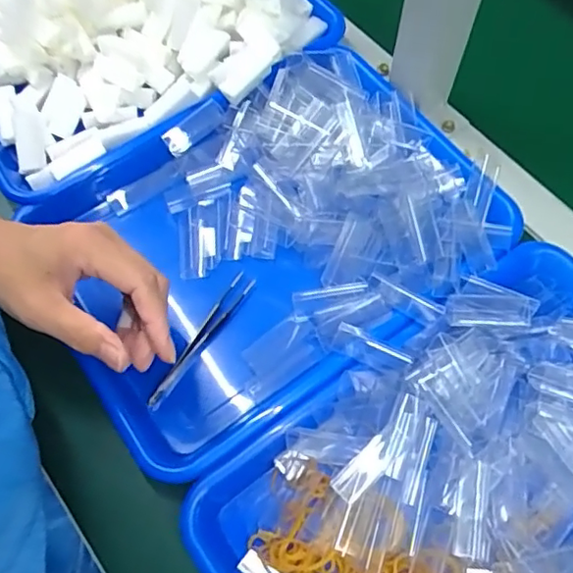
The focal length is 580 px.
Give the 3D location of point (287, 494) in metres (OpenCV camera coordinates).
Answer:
(0.001, 0.136, 0.376)

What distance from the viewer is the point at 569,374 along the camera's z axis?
0.37m

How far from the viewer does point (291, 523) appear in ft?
1.20

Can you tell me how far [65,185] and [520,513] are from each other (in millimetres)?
399

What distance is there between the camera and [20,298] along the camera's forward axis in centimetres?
32.4

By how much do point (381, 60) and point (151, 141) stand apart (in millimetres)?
235

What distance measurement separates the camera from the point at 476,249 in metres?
0.42

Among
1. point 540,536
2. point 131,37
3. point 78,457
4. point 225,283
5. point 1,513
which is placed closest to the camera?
point 1,513

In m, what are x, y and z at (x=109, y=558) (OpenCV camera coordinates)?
(-0.114, 0.176, 0.371)

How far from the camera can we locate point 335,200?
42.7cm

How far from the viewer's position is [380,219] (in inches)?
16.58

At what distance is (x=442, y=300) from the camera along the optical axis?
0.40 meters

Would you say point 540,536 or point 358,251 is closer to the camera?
point 540,536

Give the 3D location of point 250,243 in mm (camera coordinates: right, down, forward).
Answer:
(-28, -33, 445)

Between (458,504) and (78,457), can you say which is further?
(78,457)

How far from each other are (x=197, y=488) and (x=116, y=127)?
0.29 meters

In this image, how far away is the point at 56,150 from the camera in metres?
0.47

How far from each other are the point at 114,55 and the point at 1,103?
0.10 meters

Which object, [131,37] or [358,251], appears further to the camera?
[131,37]

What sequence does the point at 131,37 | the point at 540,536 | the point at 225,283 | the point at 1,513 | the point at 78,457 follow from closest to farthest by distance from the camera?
the point at 1,513 < the point at 540,536 < the point at 78,457 < the point at 225,283 < the point at 131,37

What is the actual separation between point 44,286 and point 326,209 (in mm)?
204

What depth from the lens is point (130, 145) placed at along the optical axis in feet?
1.52

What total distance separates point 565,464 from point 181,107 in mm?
382
